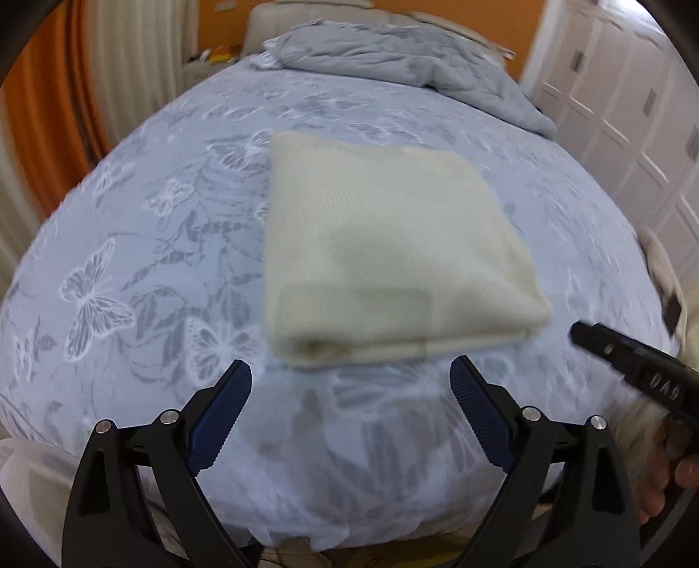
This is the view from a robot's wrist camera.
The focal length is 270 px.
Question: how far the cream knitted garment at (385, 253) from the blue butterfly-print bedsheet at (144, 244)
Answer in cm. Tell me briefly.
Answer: Best guess: 24.0 cm.

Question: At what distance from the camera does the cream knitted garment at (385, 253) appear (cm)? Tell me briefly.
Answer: 15.6 cm.

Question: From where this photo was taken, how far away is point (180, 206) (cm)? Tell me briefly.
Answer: Around 25.4 cm.

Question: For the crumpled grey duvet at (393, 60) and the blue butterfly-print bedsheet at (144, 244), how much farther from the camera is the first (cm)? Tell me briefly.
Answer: Close to 61.3 cm.

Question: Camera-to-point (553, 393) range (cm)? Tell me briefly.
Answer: Roughly 19.0 cm.

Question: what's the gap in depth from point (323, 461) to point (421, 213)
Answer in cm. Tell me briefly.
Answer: Roughly 3.1 cm.

